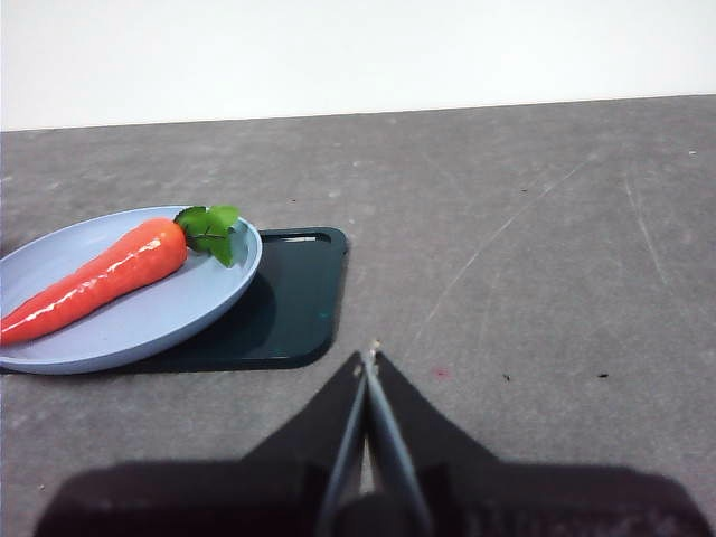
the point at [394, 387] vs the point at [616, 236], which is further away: The point at [616, 236].
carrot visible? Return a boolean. True
